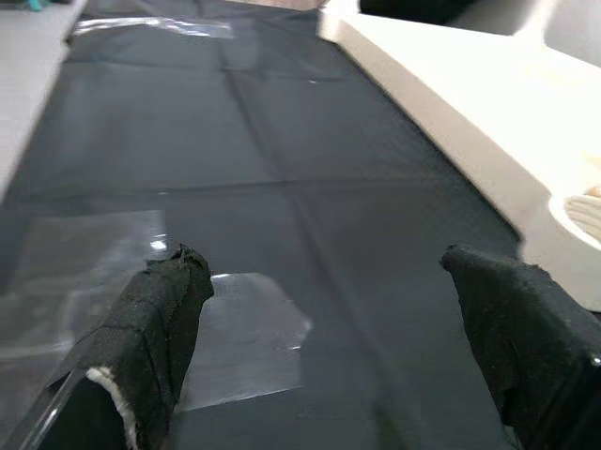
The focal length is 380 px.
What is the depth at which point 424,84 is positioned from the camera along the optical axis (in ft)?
1.17

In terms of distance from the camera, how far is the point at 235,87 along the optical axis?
1.124ft

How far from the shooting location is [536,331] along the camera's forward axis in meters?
0.07

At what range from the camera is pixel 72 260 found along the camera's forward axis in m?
0.18

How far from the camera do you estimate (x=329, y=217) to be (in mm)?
230

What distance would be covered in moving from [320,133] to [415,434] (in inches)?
9.01

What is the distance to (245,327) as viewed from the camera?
16.4cm

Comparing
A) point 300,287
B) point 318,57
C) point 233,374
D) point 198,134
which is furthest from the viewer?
point 318,57

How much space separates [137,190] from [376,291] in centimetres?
14.7

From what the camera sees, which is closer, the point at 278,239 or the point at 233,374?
the point at 233,374

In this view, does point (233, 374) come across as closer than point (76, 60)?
Yes

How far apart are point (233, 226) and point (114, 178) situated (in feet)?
0.27

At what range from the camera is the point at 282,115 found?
0.32m

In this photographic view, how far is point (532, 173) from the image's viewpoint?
0.25 meters

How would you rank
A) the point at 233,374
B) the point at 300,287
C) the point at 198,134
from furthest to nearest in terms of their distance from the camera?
the point at 198,134 → the point at 300,287 → the point at 233,374

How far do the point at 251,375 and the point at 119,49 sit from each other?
35.9cm

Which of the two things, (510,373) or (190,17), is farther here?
(190,17)

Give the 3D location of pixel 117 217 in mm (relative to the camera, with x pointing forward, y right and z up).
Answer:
(203, -99, 6)

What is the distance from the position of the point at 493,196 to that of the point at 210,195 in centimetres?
19.8

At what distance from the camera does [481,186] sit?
284mm

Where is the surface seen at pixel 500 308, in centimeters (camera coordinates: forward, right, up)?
(7.7, 4.0, -1.6)

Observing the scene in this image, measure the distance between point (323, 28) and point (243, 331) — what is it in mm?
511

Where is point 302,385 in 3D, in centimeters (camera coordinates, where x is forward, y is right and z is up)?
(14.9, 0.0, -6.2)
